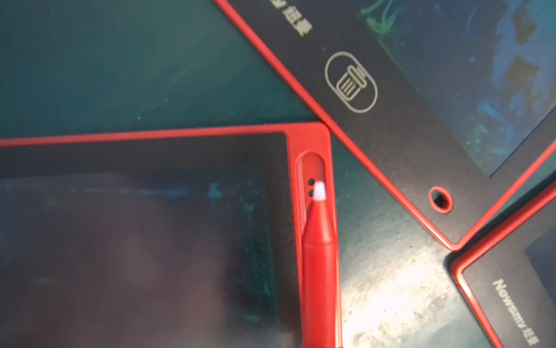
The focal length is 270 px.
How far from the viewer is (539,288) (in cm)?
9.7

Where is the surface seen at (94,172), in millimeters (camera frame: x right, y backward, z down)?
(-61, -103, 0)

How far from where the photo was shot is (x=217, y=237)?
0.103m

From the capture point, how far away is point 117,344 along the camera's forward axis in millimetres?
110

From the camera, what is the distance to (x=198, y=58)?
0.098 meters

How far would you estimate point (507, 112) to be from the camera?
0.302 feet

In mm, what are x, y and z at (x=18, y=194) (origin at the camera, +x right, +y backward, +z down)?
(-86, -105, 7)

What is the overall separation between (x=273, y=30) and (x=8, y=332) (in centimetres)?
13.9

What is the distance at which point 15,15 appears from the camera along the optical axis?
3.96 inches

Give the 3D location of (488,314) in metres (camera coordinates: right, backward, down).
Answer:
(0.089, -0.099, 0.055)

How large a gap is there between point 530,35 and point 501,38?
1.1 cm

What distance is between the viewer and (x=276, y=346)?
107 millimetres

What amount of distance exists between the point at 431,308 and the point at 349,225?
0.166 ft

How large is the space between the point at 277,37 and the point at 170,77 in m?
0.037

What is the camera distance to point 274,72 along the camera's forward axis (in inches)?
3.86

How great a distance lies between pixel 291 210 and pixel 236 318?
0.046 meters

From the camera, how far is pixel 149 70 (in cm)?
10.0

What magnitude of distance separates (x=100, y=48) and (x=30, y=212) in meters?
0.057
